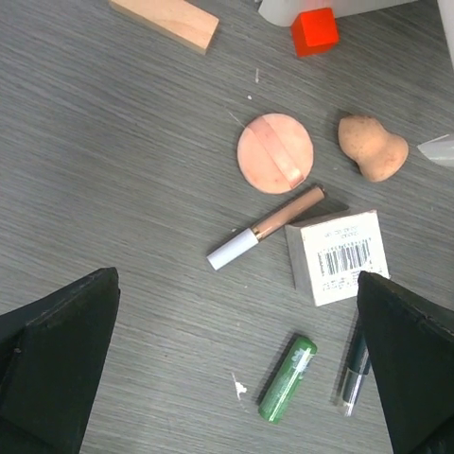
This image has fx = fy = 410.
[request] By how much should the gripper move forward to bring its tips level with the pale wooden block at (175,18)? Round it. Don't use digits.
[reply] Twenty-one centimetres.
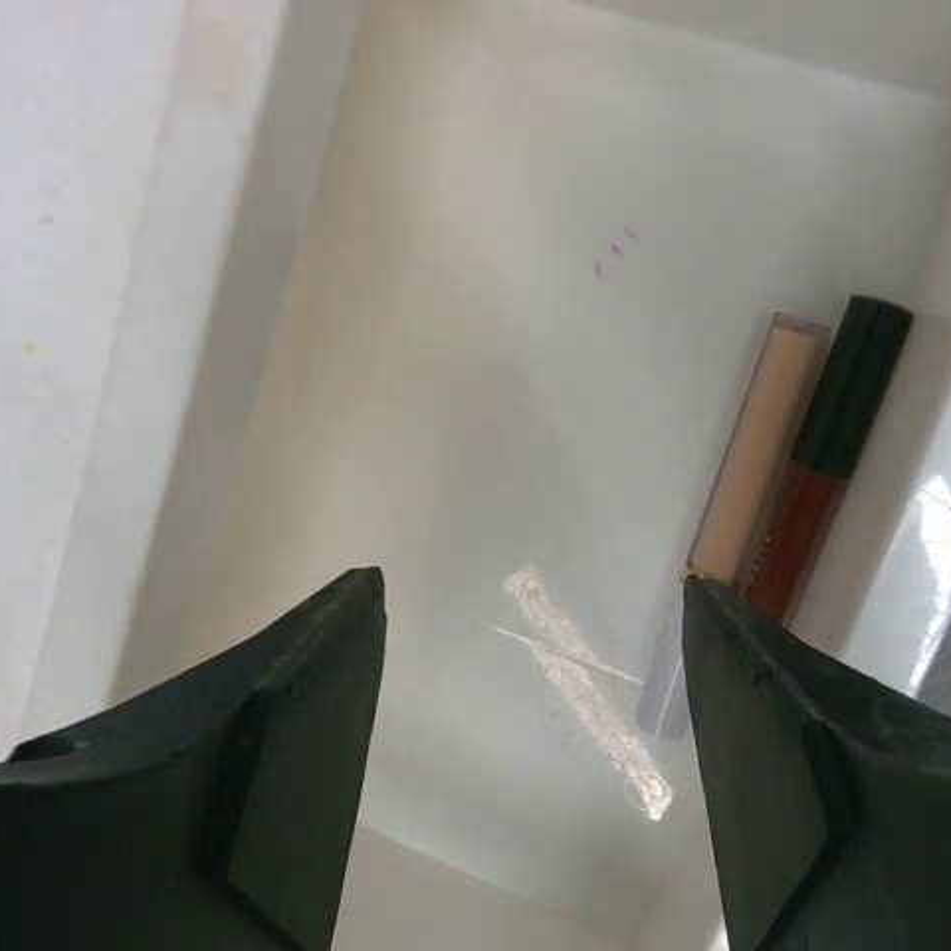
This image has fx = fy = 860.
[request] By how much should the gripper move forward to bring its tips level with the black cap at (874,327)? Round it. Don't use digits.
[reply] Six centimetres.
